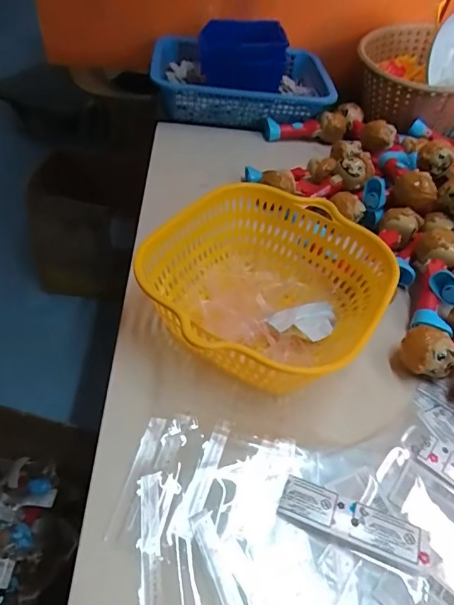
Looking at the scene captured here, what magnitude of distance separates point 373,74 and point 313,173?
0.818 ft

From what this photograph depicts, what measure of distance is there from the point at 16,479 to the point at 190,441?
0.685m

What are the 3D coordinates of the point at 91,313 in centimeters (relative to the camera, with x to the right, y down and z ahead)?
(-44.7, 3.7, 143.7)

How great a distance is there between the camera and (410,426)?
36.4 centimetres

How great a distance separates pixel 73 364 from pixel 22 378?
19.9 centimetres

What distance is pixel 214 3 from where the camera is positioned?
814 mm

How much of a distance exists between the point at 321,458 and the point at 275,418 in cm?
4.7

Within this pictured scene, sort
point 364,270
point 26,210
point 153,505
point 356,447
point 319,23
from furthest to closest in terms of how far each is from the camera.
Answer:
1. point 26,210
2. point 319,23
3. point 364,270
4. point 356,447
5. point 153,505

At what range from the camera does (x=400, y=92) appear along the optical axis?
2.257ft

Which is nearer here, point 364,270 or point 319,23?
point 364,270

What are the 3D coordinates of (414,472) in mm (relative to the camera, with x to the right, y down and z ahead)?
(146, 133, 339)

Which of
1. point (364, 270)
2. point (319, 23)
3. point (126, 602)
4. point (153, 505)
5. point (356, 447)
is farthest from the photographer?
point (319, 23)

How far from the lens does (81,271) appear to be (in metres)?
1.360

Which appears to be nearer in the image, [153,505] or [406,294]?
[153,505]

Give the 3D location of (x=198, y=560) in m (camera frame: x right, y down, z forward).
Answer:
(-0.019, 0.169, 0.284)

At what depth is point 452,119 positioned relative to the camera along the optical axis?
708mm

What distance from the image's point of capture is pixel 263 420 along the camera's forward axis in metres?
0.359

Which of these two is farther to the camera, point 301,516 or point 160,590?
point 301,516

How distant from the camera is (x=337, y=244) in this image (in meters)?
0.440

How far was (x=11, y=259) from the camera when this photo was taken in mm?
1390

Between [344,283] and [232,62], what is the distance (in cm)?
43.3

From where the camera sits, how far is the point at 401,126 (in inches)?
27.89

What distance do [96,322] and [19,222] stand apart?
0.390 meters
